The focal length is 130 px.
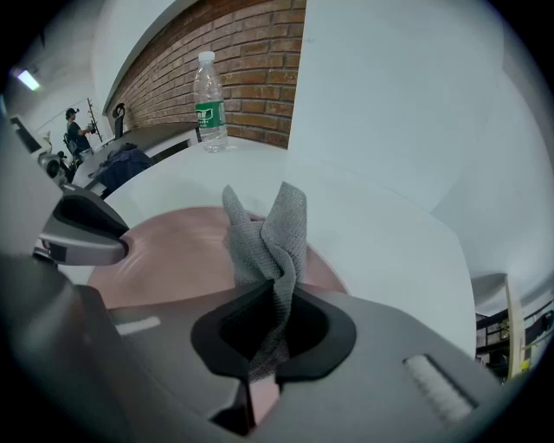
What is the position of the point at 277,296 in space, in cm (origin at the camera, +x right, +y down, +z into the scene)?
(0.0, 6.1, 9.0)

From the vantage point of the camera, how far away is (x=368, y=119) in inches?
7.54

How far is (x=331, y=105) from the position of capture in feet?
0.683

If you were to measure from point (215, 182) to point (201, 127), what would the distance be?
16.3cm

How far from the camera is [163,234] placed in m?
0.112

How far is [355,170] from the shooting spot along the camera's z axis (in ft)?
0.889

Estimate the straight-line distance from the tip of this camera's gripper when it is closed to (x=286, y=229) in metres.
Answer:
0.045

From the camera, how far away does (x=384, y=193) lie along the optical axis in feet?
0.783

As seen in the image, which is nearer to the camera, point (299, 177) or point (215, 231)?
point (215, 231)

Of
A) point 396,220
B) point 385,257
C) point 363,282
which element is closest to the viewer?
point 363,282

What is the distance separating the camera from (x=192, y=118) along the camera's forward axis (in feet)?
1.934

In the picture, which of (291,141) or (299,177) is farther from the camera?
(291,141)

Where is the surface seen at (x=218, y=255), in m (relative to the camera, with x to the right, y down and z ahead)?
(-0.059, 0.039, 0.122)

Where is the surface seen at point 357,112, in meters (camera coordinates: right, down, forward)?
(0.160, -0.205, 0.193)

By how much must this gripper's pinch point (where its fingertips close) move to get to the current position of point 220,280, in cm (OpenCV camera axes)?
(-4.6, 0.7, 0.2)

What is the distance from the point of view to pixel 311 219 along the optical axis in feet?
0.569

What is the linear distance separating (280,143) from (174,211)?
0.506m

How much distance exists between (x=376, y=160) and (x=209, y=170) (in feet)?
1.170

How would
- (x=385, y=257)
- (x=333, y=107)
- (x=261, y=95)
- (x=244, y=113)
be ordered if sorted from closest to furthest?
(x=385, y=257) → (x=333, y=107) → (x=261, y=95) → (x=244, y=113)

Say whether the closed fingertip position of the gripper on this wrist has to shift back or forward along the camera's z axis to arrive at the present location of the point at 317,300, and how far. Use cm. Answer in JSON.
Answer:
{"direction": "back", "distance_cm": 3.7}

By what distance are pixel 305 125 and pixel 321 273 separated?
1.002 ft

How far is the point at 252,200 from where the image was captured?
0.618 feet

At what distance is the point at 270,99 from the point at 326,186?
0.438 metres

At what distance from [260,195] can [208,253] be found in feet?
0.367

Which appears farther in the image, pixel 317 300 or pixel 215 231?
pixel 215 231

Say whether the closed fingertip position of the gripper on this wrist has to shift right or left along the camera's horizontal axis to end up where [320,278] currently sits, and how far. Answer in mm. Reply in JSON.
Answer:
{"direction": "right", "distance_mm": 42}

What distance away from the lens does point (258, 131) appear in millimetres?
506
